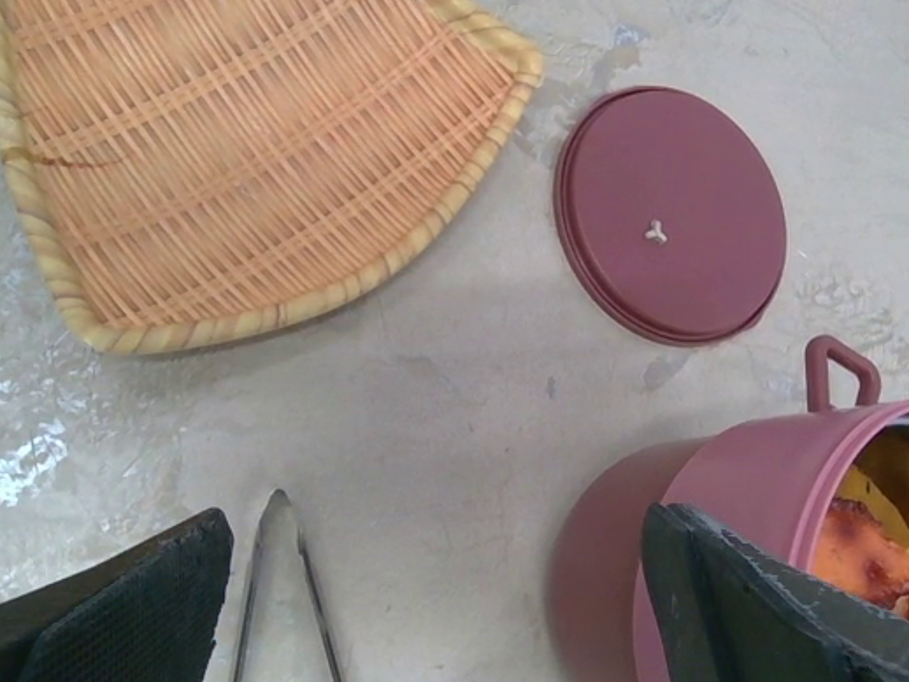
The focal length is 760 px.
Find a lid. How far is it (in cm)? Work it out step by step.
Position in the image: (667, 206)
Opposite edges: (627, 90), (711, 340)
Size in the image = √((711 − 627)² + (340 − 90)²) = 264 px
True size ≈ 14.0 cm
Distance = focal length × true size ÷ size in the image = 760 × 14.0 ÷ 264 = 40.3 cm
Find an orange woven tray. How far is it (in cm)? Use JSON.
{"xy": [253, 114], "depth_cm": 32.9}
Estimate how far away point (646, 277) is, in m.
0.388
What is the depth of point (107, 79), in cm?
30.0
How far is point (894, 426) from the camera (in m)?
0.264
